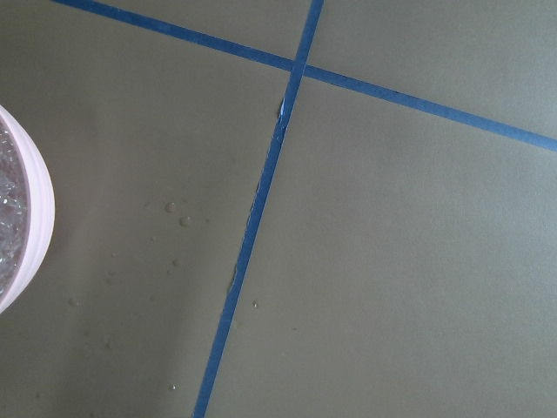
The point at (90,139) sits 13.5 inches from the camera.
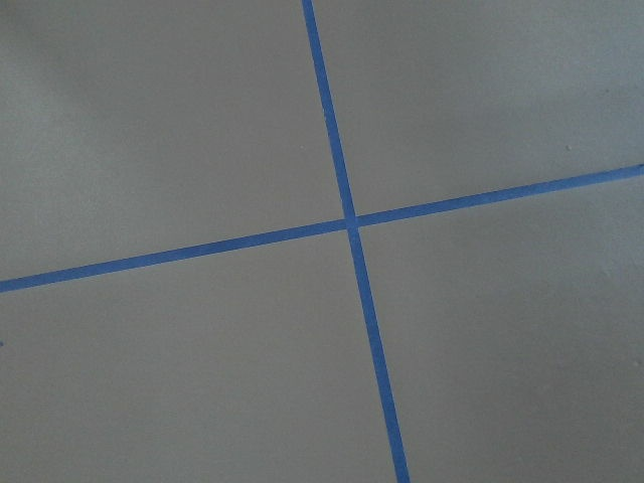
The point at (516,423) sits 14.8 inches from the camera.
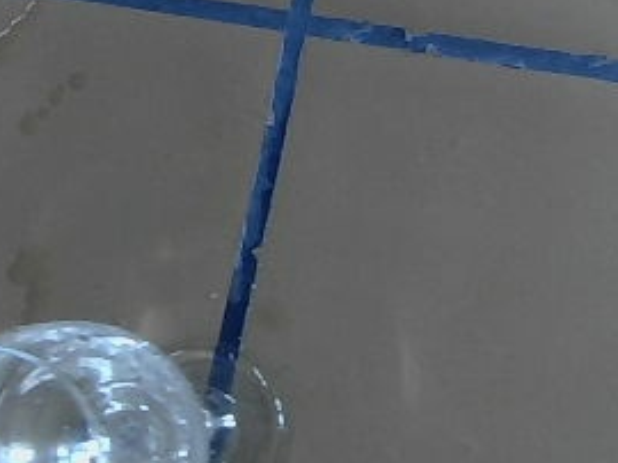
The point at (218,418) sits 17.9 inches from the camera.
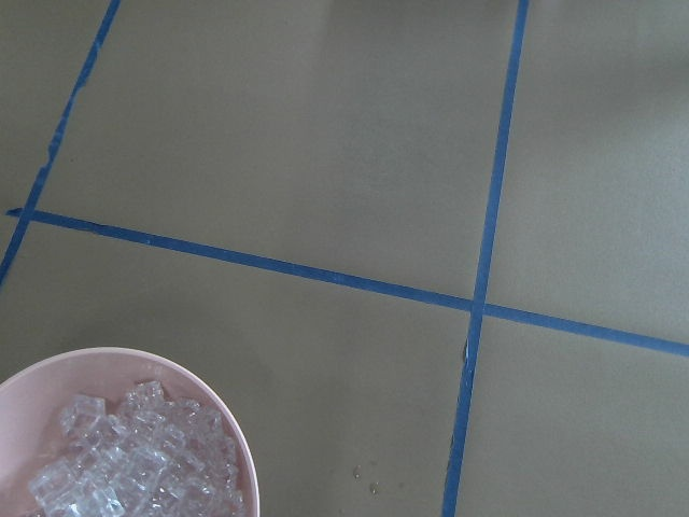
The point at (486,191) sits 17.8 inches from the camera.
